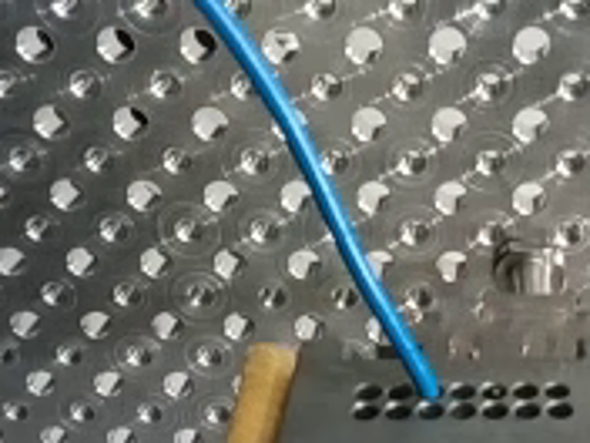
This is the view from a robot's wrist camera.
### camera to the small round metal stub seen at (527, 266) distance pls
(in metres) Just the number.
0.273

### Could you estimate how far the surface at (414, 250) is from the camera (metres)? Just the number.
0.289

### For this image, determine the depth of the surface at (363, 78). (in metres) Just the number.
0.269

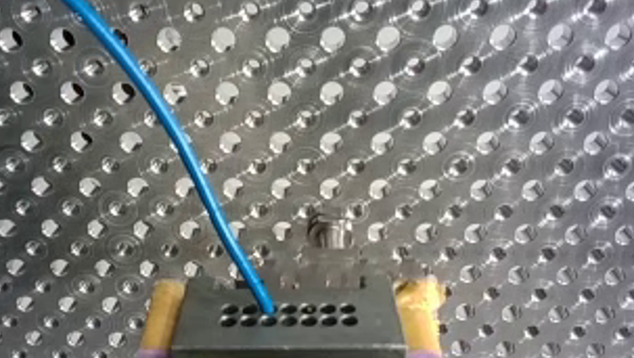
### camera to the surface at (13, 235) distance pls
(in metres) Just the number.
0.291

### Could you estimate how far the surface at (147, 176) is from the camera (metres)? Just the number.
0.280

### For this image, determine the depth of the surface at (411, 15). (in metres) Just the number.
0.251

